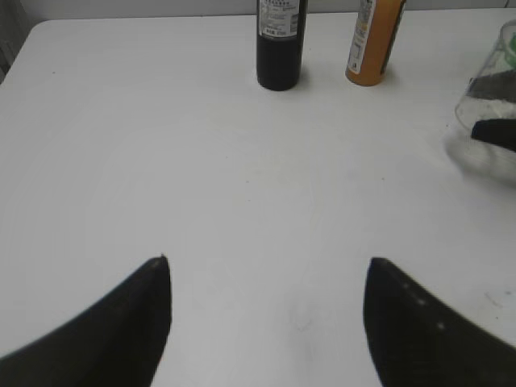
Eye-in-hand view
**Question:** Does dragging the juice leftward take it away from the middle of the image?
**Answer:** no

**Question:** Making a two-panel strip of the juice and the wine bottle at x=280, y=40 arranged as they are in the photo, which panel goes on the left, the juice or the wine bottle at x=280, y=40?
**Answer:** the wine bottle

